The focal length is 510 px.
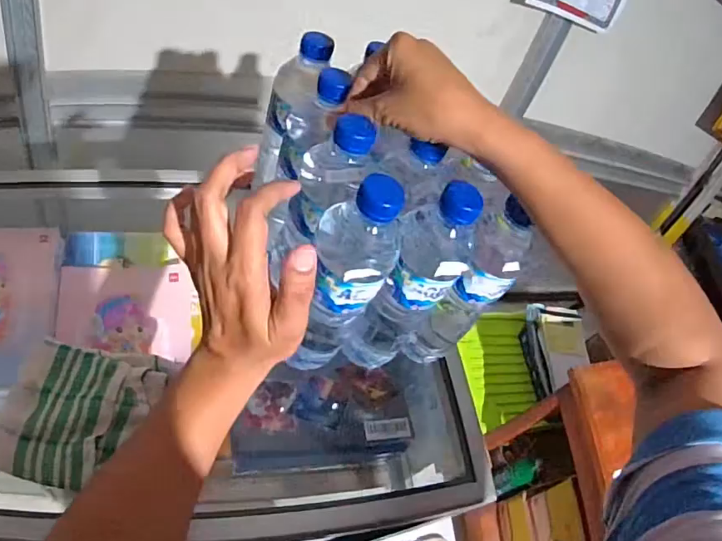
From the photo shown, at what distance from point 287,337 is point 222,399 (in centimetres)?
6.9

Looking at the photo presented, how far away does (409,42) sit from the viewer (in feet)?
1.177

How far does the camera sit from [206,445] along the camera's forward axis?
0.333m

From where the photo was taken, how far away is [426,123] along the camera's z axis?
1.154 ft

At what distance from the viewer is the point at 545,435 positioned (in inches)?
54.95

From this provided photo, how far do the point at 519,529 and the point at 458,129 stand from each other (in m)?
1.301

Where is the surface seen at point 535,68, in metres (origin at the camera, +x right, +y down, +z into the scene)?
(0.491, -0.515, 1.232)

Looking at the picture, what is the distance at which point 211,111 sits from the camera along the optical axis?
1.096 meters

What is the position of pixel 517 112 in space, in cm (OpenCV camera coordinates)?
(45.7, -42.5, 133.7)

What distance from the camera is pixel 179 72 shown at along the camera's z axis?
1019 mm

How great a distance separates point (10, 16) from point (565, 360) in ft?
5.654

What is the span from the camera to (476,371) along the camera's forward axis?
1.570 metres

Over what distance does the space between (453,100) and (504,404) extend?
1333 mm

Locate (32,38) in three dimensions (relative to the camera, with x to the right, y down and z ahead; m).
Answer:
(-0.652, -0.504, 0.828)

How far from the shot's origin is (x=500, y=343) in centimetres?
167.9

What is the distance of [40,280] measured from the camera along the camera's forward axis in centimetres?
50.5
